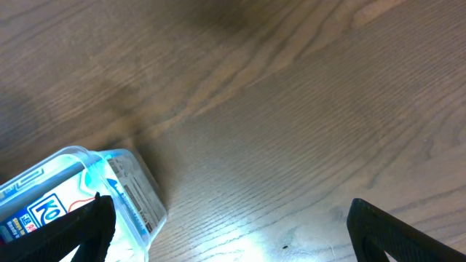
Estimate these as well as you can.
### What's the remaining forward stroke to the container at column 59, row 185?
15.4 centimeters

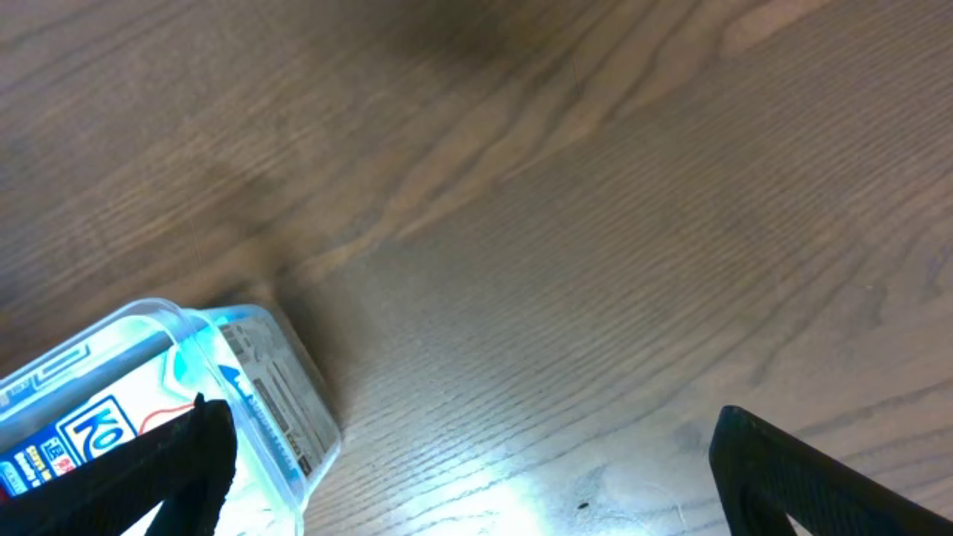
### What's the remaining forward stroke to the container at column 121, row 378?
15.4 centimeters

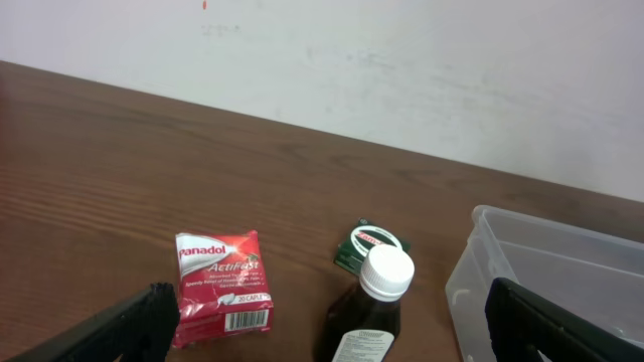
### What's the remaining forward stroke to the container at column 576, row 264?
18.3 centimeters

